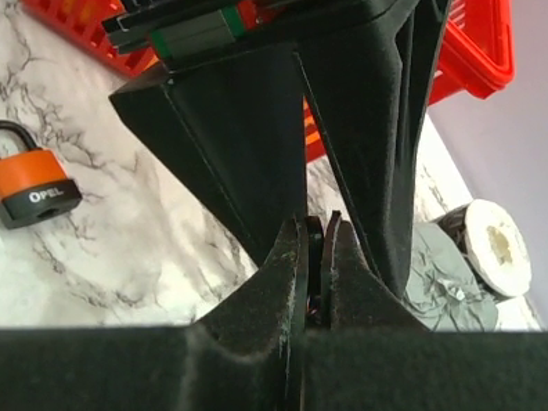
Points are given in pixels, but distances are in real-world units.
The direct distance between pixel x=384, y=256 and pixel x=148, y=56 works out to 33.1cm.
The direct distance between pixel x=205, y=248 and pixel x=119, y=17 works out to 31.5cm.
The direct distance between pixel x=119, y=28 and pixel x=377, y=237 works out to 8.5cm.
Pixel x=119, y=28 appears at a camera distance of 13.9cm.
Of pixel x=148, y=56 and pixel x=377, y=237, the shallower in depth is pixel x=377, y=237.
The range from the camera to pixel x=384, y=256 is 14.6cm.
